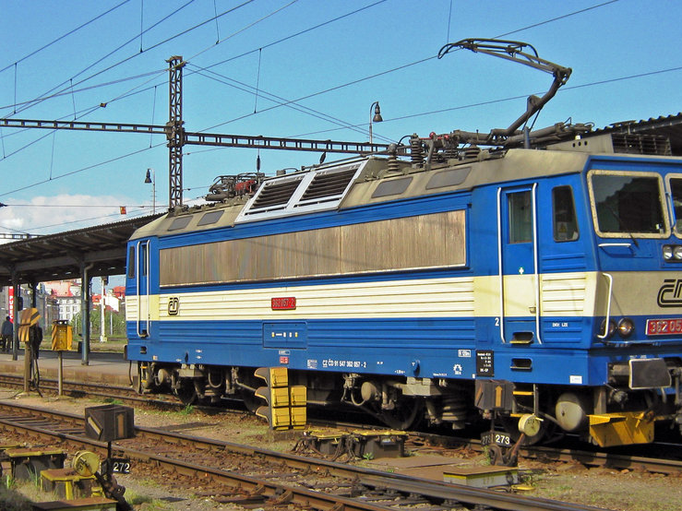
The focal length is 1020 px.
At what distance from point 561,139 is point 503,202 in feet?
5.45

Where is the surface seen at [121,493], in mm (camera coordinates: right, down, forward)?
(-2174, 2364, 10272)

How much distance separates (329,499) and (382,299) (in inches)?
186

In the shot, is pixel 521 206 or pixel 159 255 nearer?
pixel 521 206

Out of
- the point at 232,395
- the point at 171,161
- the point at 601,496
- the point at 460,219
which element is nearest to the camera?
the point at 601,496

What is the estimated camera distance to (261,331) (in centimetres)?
1694

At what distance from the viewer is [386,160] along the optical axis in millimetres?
15132

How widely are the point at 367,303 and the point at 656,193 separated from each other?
4.48 meters

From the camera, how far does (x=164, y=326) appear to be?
66.0ft

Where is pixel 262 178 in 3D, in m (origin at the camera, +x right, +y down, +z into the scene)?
(-1.43, -1.41, 18.70)

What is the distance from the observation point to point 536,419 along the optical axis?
11.6 metres

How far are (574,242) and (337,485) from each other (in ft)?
12.1

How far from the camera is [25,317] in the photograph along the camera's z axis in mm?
22918

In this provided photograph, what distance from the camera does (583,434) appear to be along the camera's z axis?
11933mm

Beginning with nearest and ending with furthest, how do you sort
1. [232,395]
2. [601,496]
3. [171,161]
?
[601,496]
[232,395]
[171,161]

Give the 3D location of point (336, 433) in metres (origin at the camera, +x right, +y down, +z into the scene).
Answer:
(-0.06, 2.59, 14.94)

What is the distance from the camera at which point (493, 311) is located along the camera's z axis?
40.0 ft

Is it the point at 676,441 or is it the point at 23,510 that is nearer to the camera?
the point at 23,510

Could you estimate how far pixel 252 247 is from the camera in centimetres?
1718

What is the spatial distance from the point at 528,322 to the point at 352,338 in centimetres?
362

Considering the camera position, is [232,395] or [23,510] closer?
[23,510]

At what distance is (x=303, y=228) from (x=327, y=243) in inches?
29.1

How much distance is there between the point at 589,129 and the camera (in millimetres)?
12736
